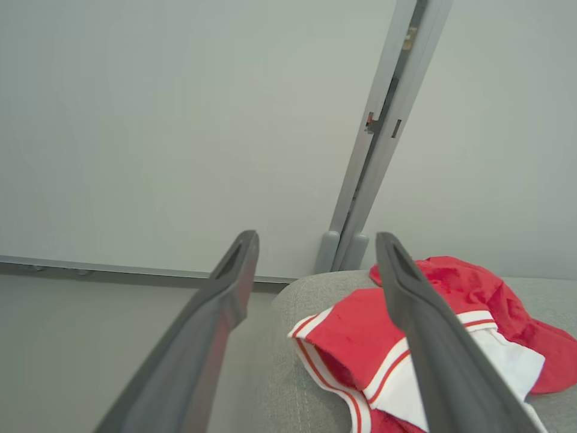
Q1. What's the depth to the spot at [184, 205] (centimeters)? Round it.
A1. 59 cm

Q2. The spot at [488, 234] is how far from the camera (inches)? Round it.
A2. 27 in

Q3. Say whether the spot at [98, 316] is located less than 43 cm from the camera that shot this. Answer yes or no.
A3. no

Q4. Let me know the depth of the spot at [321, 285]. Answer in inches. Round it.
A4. 15 in

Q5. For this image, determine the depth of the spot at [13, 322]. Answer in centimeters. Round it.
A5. 60 cm

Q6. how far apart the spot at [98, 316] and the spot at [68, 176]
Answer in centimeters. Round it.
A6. 30 cm

